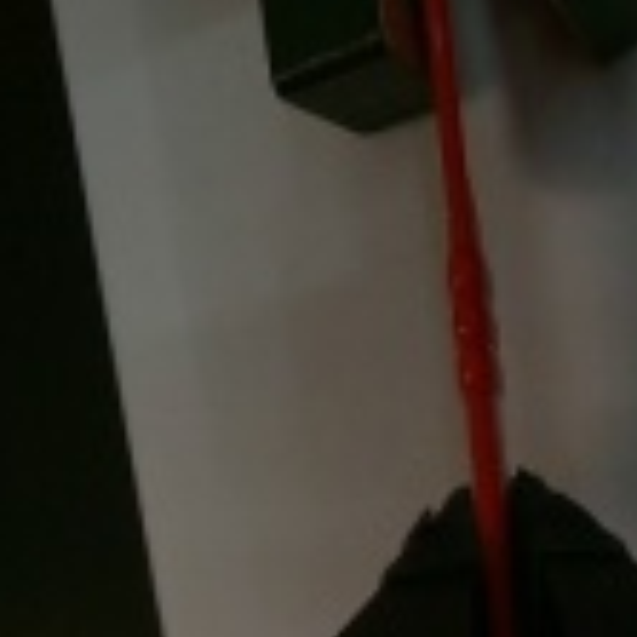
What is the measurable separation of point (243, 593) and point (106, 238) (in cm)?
6.6

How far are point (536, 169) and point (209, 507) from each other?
8.8 centimetres

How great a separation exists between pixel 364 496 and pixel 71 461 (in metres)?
0.073

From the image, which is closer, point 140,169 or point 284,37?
point 284,37

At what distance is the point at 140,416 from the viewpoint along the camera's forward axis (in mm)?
206

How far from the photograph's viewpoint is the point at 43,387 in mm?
218

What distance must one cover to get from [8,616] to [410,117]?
13.3 cm

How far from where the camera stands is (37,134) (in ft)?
0.711

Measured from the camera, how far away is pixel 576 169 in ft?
0.534

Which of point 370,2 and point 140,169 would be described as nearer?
point 370,2

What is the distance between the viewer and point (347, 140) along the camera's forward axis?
18.3 cm

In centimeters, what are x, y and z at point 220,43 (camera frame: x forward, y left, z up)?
(19.5, 1.9, 4.2)

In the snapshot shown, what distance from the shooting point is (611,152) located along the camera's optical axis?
0.160 m

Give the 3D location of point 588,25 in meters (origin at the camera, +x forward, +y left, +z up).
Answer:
(0.143, -0.043, 0.035)

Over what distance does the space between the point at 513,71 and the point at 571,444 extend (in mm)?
53

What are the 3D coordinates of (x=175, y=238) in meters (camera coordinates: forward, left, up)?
(0.201, 0.030, 0.012)

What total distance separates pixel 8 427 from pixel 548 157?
5.31 inches

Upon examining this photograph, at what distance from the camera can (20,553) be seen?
0.222 m

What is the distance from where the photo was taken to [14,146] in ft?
0.721

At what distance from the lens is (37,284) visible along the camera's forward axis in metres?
0.218
